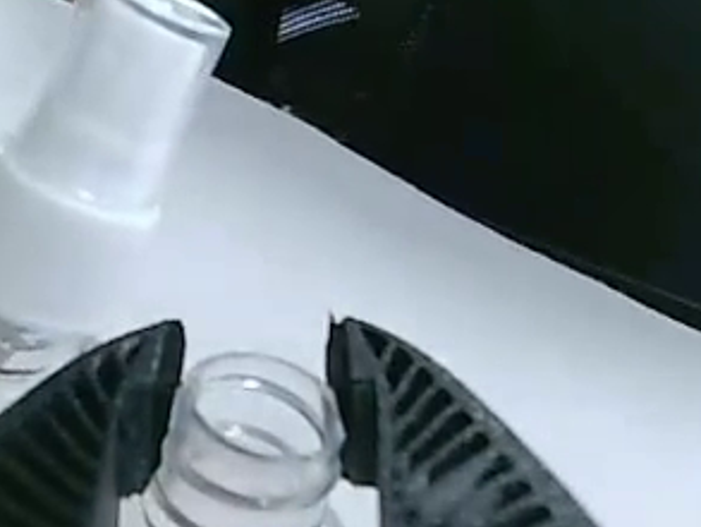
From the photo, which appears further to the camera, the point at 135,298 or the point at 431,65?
the point at 431,65

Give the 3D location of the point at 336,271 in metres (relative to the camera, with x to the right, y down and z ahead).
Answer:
(-0.005, 0.003, 0.377)

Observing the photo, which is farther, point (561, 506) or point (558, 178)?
point (558, 178)

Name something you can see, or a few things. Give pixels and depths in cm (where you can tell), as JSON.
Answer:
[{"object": "capped bottle", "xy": [58, 209]}, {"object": "uncapped bottle", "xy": [252, 473], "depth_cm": 13.5}]

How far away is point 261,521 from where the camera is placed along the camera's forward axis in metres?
0.138

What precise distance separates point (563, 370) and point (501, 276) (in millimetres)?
51

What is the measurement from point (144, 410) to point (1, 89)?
0.294 metres

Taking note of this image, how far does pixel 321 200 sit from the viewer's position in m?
0.415

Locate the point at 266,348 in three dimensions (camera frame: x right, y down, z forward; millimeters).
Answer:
(-26, 26, 330)

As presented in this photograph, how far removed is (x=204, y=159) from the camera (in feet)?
1.335

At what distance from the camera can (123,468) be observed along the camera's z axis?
125mm

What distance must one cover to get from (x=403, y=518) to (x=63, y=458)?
0.114 ft

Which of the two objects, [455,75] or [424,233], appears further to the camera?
[455,75]

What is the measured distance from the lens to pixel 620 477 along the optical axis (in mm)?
346

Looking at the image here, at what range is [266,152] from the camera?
43.0cm

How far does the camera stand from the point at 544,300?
1.361 feet

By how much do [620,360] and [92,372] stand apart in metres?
0.306

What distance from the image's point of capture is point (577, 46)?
49.6 cm
